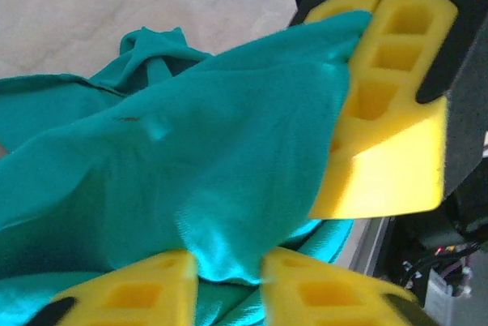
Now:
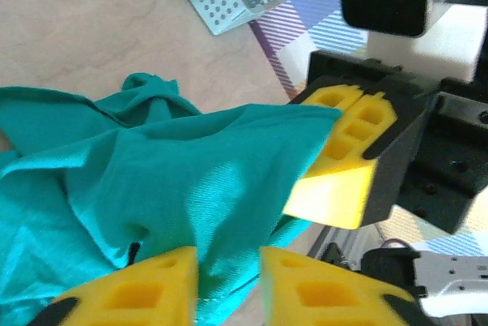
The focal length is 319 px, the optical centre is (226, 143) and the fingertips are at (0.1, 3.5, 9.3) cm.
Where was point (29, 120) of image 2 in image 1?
[15, 115]
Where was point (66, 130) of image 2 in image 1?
[58, 115]
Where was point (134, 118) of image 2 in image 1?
[136, 87]
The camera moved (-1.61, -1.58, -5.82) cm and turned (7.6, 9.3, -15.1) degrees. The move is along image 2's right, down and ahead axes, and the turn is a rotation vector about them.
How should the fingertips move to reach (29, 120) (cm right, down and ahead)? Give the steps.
Match in image 1: (15, 115)
Lens distortion: small
Corrected for the turn = (15, 115) rotated by (-7.6, -9.3, 15.1) degrees = (-53, 89)
Parallax in x = -53 − 29 = -82 px
Pixels from centre = -53 − 226 = -279 px
Depth = (focal length × move right − pixels from centre × move ahead) / parallax = (319 × (-1.61) − (-279) × (-5.82)) / (-82) = (-513.59 − 1623.78) / (-82) = -2137.37 / (-82) = 26.1 cm
Right of the camera = (x − centre x) × depth / focal length = (29 − 226) × 26.1 / 319 = -16.1 cm
Down from the camera = (y − centre y) × depth / focal length = (120 − 143) × 26.1 / 319 = -1.9 cm
From the fingertips = (right, down, depth) − fingertips = (-16.1, -1.9, 26.1) − (0.1, 3.5, 9.3) = (-16.2, -5.4, 16.8) cm
Would closing now pinch that exact spot? no
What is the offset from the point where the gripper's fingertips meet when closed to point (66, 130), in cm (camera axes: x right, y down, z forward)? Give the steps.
Match in image 1: (58, 115)
Lens distortion: small
Corrected for the turn = (58, 115) rotated by (-7.6, -9.3, 15.1) degrees = (-2, 102)
Parallax in x = -2 − 66 = -68 px
Pixels from centre = -2 − 226 = -228 px
Depth = (focal length × move right − pixels from centre × move ahead) / parallax = (319 × (-1.61) − (-228) × (-5.82)) / (-68) = (-513.59 − 1326.96) / (-68) = -1840.55 / (-68) = 27.1 cm
Right of the camera = (x − centre x) × depth / focal length = (66 − 226) × 27.1 / 319 = -13.6 cm
Down from the camera = (y − centre y) × depth / focal length = (130 − 143) × 27.1 / 319 = -1.1 cm
From the fingertips = (right, down, depth) − fingertips = (-13.6, -1.1, 27.1) − (0.1, 3.5, 9.3) = (-13.7, -4.6, 17.8) cm
Would closing now pinch that exact spot? no
